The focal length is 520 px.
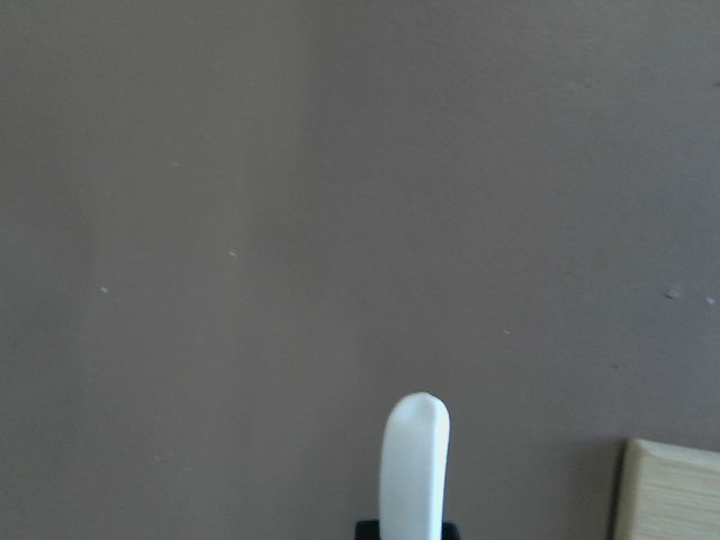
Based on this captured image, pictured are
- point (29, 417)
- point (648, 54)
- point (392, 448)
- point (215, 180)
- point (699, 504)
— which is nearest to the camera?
point (392, 448)

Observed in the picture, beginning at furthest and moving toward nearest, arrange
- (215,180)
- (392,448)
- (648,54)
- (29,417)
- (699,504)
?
(29,417), (215,180), (648,54), (699,504), (392,448)

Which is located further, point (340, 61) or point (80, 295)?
point (80, 295)

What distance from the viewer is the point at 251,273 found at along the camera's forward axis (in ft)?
0.876

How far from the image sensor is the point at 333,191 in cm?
25.9

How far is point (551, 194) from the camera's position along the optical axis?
23.9 cm

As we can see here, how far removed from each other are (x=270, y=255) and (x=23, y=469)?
0.626 ft

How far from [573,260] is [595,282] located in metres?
0.014

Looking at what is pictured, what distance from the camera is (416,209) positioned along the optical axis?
0.822 feet

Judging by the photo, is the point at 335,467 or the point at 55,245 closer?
the point at 335,467

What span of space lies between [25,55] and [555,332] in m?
0.323

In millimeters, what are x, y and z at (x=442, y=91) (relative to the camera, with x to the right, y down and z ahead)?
(39, -84, 249)

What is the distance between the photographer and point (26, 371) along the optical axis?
293 millimetres

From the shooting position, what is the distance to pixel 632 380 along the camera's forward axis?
23.1 cm

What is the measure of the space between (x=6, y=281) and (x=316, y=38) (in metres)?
0.221

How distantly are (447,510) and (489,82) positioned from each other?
7.98 inches

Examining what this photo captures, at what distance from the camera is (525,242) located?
24.1 centimetres

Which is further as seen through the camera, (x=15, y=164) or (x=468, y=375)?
(x=15, y=164)

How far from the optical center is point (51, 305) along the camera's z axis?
290 millimetres

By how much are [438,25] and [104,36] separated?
7.16 inches

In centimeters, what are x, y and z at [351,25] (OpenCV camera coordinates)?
(-0.5, -12.0, 25.7)

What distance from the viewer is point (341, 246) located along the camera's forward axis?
258 millimetres

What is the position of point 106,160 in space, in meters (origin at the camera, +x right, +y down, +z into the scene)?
(-0.139, -0.059, 0.284)
